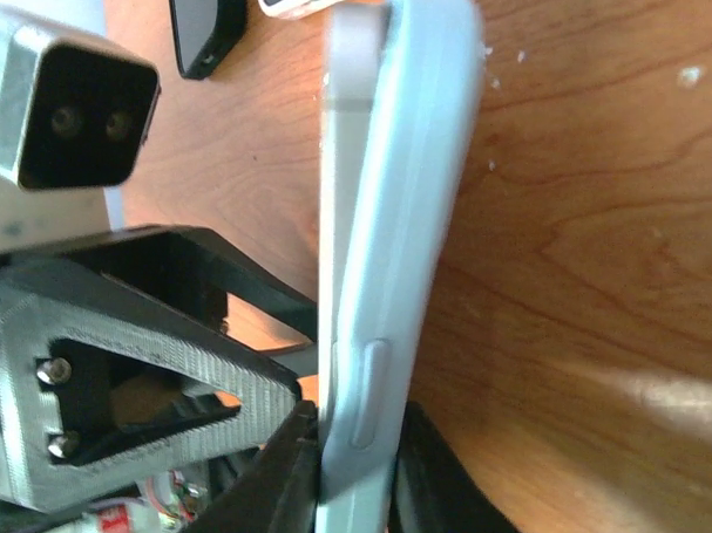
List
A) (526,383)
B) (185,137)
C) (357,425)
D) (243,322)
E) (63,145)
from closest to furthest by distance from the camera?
1. (357,425)
2. (526,383)
3. (63,145)
4. (243,322)
5. (185,137)

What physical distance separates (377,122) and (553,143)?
48 mm

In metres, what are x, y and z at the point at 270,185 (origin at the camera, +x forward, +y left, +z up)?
(0.196, 0.037, 0.035)

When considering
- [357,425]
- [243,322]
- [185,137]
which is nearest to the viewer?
[357,425]

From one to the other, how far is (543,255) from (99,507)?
2.514 ft

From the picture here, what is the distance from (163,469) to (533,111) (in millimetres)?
124

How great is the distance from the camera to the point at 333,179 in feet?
0.20

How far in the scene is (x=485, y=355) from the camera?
0.11 meters

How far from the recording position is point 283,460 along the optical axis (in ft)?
0.22

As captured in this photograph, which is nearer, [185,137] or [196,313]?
[196,313]

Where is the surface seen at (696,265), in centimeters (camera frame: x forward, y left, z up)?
(7.1, -5.3, 0.0)

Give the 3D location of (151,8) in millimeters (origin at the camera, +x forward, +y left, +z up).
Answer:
(325, 147, 186)

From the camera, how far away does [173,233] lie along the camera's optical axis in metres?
0.17

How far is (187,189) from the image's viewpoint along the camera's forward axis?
11.95 inches

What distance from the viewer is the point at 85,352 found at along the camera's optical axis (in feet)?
0.40

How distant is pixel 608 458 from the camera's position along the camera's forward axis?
87 millimetres

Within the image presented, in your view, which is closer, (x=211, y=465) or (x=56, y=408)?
(x=56, y=408)

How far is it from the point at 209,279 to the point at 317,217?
0.04 meters

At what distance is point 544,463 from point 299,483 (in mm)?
60

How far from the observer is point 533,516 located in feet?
0.34

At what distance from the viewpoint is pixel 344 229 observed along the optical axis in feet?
0.21

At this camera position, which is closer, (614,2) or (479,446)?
(614,2)

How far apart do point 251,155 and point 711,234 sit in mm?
179
